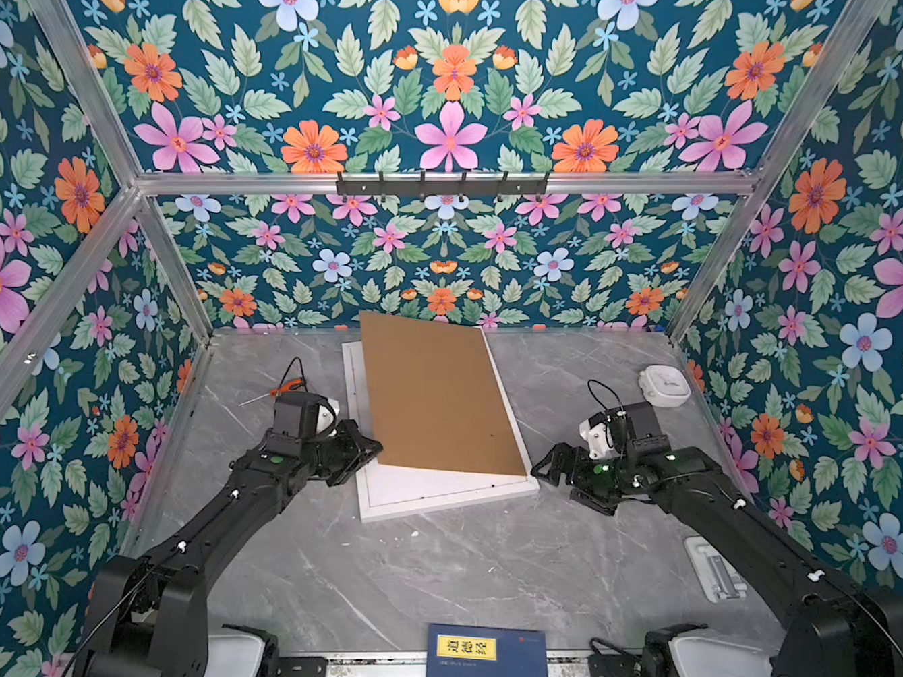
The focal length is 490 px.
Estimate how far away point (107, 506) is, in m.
0.901
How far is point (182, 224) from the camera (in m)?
1.029
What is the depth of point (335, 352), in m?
1.178
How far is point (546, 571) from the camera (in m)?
0.867
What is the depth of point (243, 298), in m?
1.181
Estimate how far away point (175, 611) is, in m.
0.418
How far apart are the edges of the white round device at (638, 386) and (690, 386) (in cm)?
11.7
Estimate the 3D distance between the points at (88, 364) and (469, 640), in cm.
78.6
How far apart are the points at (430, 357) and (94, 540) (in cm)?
74.0
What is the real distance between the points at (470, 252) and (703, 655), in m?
0.817
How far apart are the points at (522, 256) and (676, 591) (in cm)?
71.7
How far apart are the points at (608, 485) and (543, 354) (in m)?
0.516
